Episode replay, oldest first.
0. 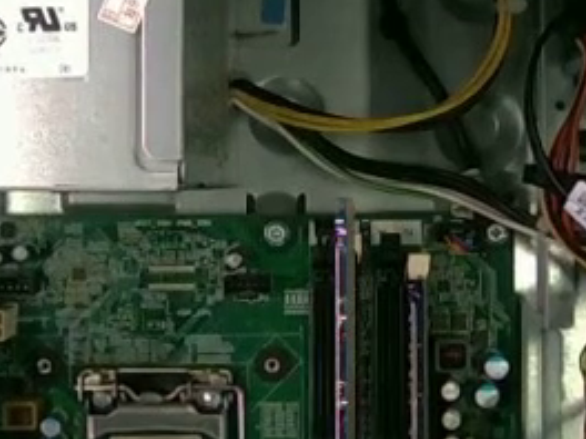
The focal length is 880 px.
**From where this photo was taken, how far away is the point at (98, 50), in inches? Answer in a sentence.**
The z-distance from the camera to the point at (98, 50) is 5.8 inches.

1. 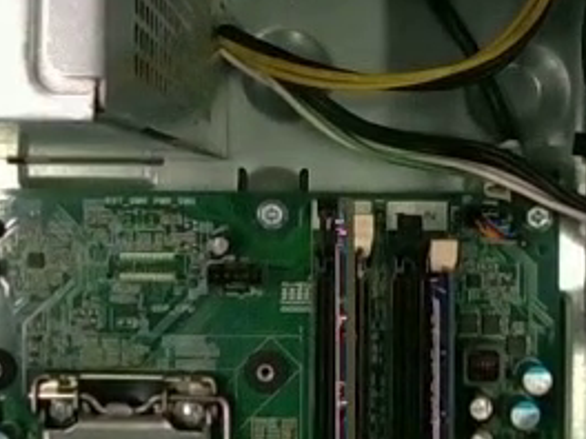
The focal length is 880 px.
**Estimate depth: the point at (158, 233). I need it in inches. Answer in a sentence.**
From the look of it, the point at (158, 233) is 9.6 inches from the camera.

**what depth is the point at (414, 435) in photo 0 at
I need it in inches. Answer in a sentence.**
Relative to the camera, the point at (414, 435) in photo 0 sits at a depth of 11.1 inches.

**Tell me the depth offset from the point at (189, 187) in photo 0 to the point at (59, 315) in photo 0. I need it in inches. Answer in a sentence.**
With the point at (189, 187) in photo 0 set to zero depth, the point at (59, 315) in photo 0 sits at 5.1 inches.

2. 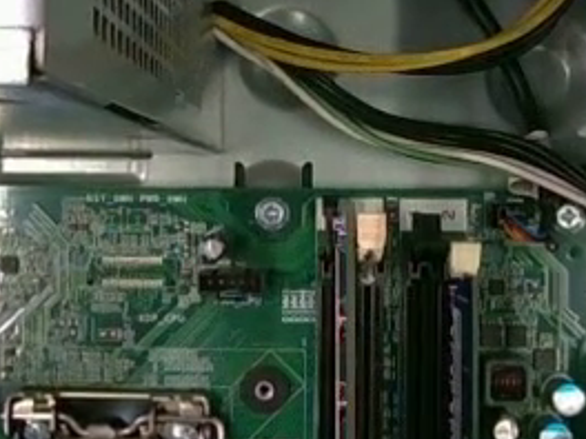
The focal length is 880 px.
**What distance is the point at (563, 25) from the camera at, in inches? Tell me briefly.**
The point at (563, 25) sits 8.7 inches from the camera.

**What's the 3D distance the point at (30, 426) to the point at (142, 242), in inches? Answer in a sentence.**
In the real scene, the point at (30, 426) and the point at (142, 242) are separated by 2.1 inches, point to point.

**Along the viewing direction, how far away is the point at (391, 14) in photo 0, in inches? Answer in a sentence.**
The range from the camera to the point at (391, 14) in photo 0 is 11.7 inches.

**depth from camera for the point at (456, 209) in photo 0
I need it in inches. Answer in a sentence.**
The camera sees the point at (456, 209) in photo 0 at a depth of 11.4 inches.

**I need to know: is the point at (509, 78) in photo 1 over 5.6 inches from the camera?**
yes

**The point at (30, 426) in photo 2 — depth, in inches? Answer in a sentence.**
Along the camera's viewing axis, the point at (30, 426) in photo 2 is 8.5 inches out.

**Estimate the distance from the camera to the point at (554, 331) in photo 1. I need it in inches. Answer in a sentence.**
The point at (554, 331) in photo 1 appears at a camera distance of 9.5 inches.

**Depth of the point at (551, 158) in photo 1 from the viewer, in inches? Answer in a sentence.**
The point at (551, 158) in photo 1 lies at roughly 9.6 inches from the camera.

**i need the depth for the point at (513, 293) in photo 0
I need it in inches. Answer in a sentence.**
The point at (513, 293) in photo 0 has a depth from the camera of 11.5 inches.

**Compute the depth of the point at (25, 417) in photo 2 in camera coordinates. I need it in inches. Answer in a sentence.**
The scene depth at the point at (25, 417) in photo 2 is 8.5 inches.

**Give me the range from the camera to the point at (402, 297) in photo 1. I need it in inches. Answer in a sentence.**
Relative to the camera, the point at (402, 297) in photo 1 sits at a depth of 9.2 inches.

